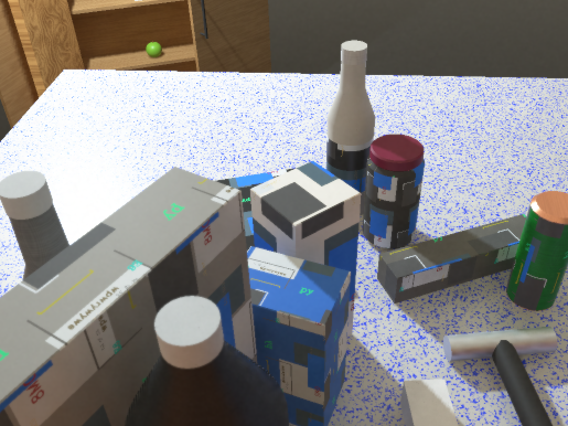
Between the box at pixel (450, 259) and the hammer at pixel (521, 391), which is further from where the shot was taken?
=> The box
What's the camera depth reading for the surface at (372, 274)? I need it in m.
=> 0.736 metres
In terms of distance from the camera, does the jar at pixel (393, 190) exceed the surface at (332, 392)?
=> Yes
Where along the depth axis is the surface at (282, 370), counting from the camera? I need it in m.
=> 0.526 metres
